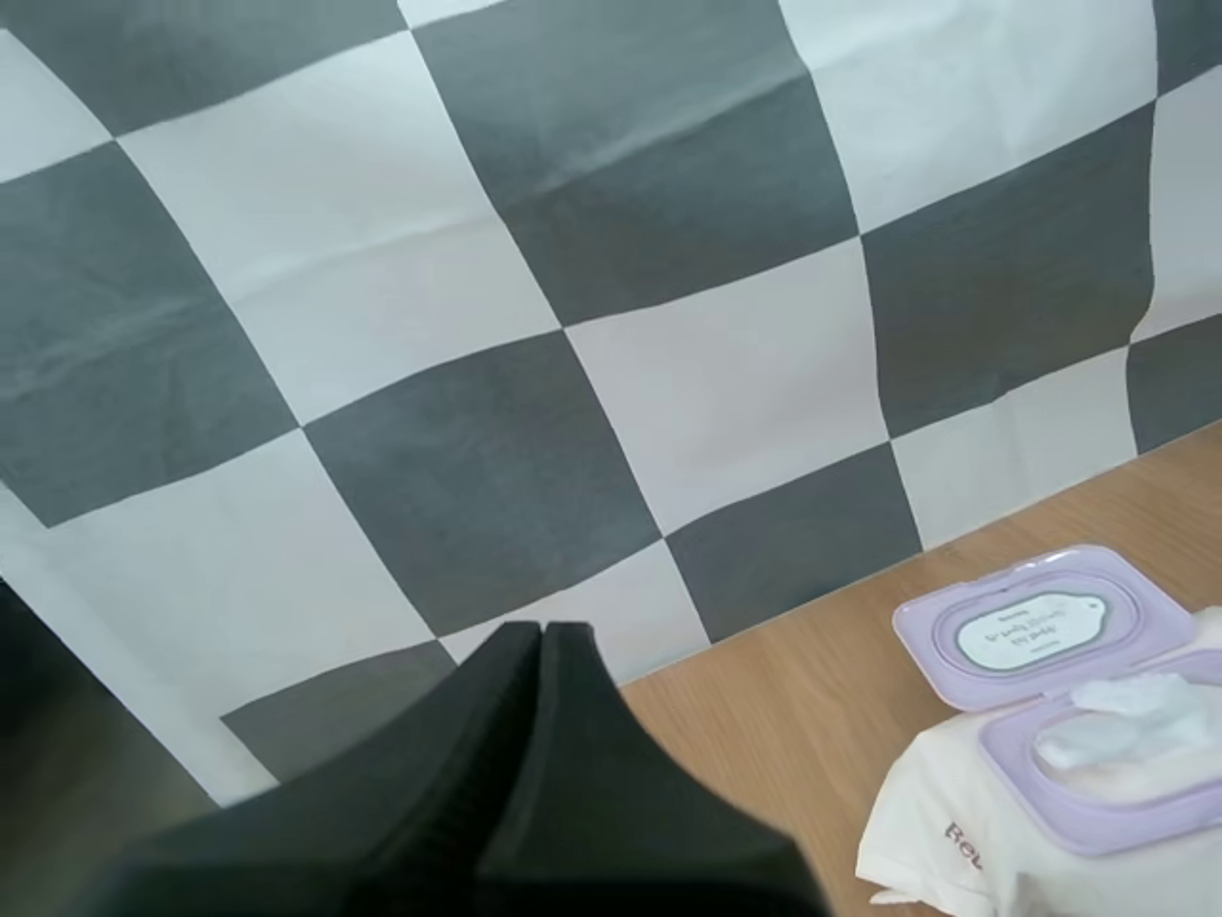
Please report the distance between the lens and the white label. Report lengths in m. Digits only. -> 0.326
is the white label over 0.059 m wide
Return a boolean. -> False
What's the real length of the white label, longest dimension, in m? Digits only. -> 0.067
